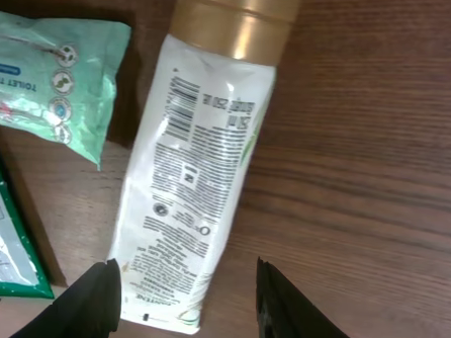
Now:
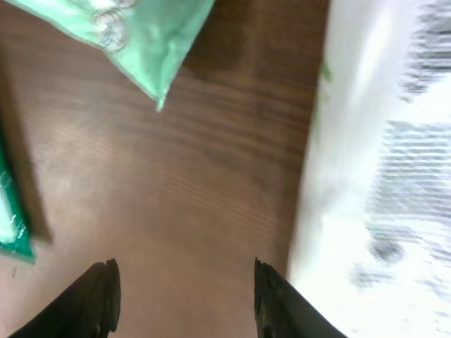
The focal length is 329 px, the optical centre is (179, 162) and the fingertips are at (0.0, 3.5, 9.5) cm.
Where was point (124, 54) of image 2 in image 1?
[73, 143]
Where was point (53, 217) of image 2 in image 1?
[61, 261]
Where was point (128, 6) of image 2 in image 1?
[67, 119]
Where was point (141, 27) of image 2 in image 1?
[77, 128]
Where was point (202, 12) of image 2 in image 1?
[109, 112]
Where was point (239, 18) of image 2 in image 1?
[135, 111]
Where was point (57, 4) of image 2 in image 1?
[33, 125]
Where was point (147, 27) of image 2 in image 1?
[80, 128]
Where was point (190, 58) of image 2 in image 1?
[112, 138]
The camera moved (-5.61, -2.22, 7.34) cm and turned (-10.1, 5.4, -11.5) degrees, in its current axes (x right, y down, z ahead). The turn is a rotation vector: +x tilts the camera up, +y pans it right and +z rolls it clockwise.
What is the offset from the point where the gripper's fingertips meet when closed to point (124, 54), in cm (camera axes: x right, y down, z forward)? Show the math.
In image 1: (73, 143)
Lens distortion: small
Corrected for the turn = (73, 143) rotated by (10.1, -5.4, 11.5) degrees = (46, 56)
Disparity in x = 46 - 124 = -78 px
Pixels from centre = 46 - 179 = -133 px
Depth = (focal length · move right - pixels from centre · move ahead) / disparity = (329 · (-5.61) - (-133) · 7.34) / (-78) = (-1845.69 - (-976.22)) / (-78) = -869.47 / (-78) = 11.1 cm
Right of the camera = (x - centre x) · depth / focal length = (124 - 179) · 11.1 / 329 = -1.9 cm
Down from the camera = (y - centre y) · depth / focal length = (54 - 162) · 11.1 / 329 = -3.6 cm
From the fingertips = (right, down, depth) - fingertips = (-1.9, -3.6, 11.1) - (0.0, 3.5, 9.5) = (-1.9, -7.1, 1.6) cm
Would closing now pinch that exact spot? no
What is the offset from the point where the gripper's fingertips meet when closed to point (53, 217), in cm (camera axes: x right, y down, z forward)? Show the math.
In image 1: (61, 261)
Lens distortion: small
Corrected for the turn = (61, 261) rotated by (10.1, -5.4, 11.5) degrees = (17, 175)
Disparity in y = 175 - 217 = -42 px
Pixels from centre = 175 - 162 = 13 px
Depth = (focal length · move down - pixels from centre · move ahead) / disparity = (329 · (-2.22) - 13 · 7.34) / (-42) = (-730.38 - 95.42) / (-42) = -825.8 / (-42) = 19.7 cm
Right of the camera = (x - centre x) · depth / focal length = (53 - 179) · 19.7 / 329 = -7.5 cm
Down from the camera = (y - centre y) · depth / focal length = (217 - 162) · 19.7 / 329 = 3.3 cm
From the fingertips = (right, down, depth) - fingertips = (-7.5, 3.3, 19.7) - (0.0, 3.5, 9.5) = (-7.5, -0.2, 10.2) cm
Would closing now pinch that exact spot? no
